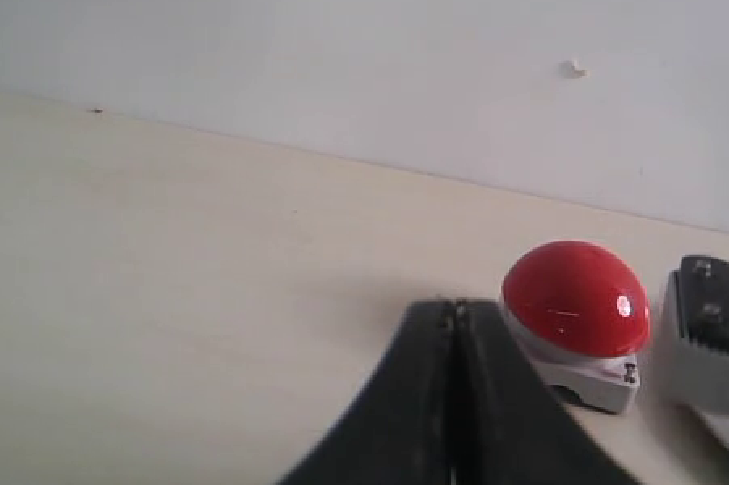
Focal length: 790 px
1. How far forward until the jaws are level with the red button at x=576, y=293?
288 mm.
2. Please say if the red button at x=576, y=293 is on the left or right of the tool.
Right.
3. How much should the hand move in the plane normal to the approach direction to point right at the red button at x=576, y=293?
Right by 69 mm, down by 161 mm.
